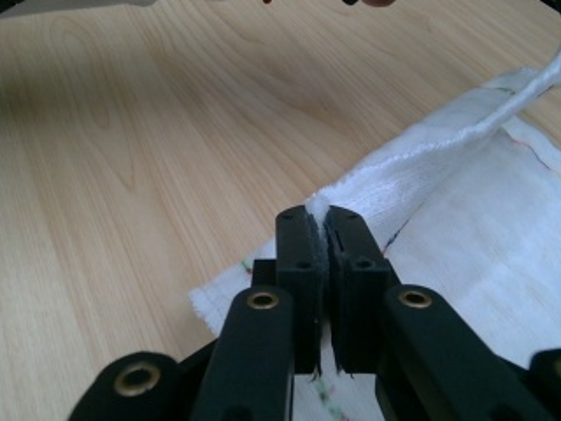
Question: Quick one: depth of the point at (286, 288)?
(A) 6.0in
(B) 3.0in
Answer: B

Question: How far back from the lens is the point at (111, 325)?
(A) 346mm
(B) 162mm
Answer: B

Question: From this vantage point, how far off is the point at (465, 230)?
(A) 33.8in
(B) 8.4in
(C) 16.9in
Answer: B

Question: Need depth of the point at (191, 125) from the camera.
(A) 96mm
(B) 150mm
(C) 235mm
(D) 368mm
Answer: C

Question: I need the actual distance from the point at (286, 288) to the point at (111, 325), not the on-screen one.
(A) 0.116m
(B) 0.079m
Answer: A

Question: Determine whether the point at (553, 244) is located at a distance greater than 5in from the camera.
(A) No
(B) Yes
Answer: B

